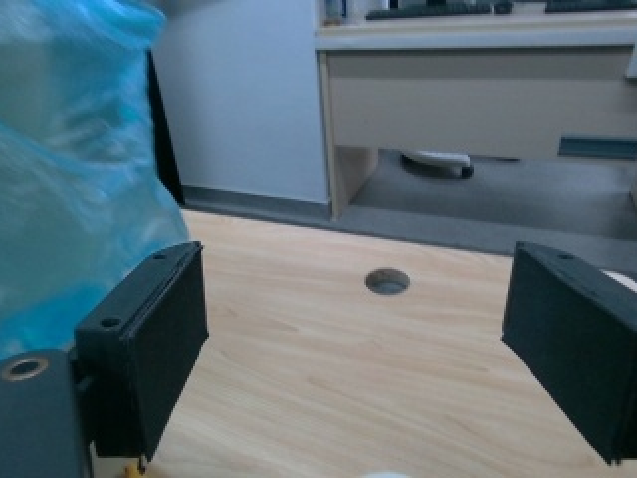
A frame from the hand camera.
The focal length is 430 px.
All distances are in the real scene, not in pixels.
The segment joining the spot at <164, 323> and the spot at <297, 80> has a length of 1.593 m.
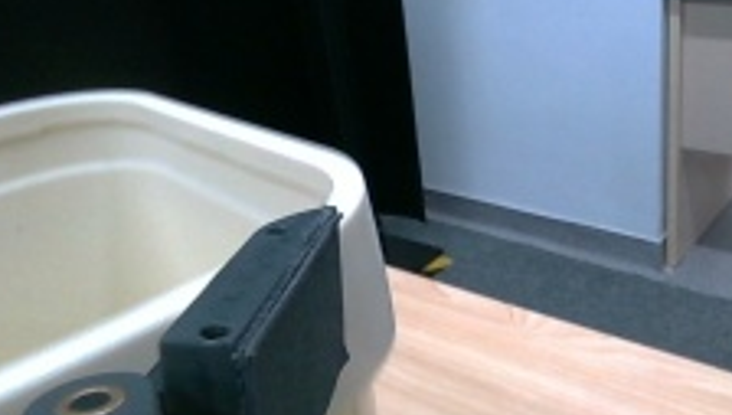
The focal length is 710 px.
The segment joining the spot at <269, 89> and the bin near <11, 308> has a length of 1.525 m.
